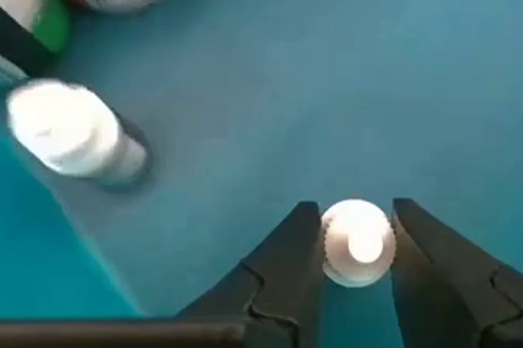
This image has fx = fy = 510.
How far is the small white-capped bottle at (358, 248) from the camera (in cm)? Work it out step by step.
Physical size ≈ 1.6 cm
Edge pixels: (358, 201), (358, 286)
Size in pixels = 286 − 201 = 85 px
Depth = focal length × physical size / size in pixels = 510 × 1.6 / 85 = 9.6 cm
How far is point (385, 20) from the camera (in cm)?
15.4
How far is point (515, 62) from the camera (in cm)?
15.6
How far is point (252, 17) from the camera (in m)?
0.149
